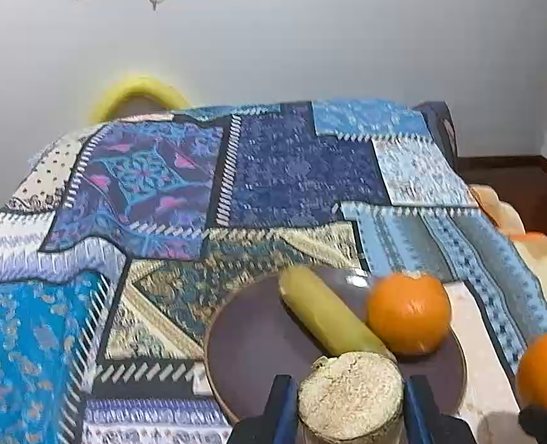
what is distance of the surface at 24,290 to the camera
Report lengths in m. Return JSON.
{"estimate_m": 0.319}

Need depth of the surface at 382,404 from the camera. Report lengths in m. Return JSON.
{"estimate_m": 0.098}

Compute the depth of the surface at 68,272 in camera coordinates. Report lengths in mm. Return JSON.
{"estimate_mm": 346}

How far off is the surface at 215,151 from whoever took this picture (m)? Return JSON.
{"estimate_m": 0.546}

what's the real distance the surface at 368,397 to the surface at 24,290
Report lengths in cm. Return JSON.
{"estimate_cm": 34.8}

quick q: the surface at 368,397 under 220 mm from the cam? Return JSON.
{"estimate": true}

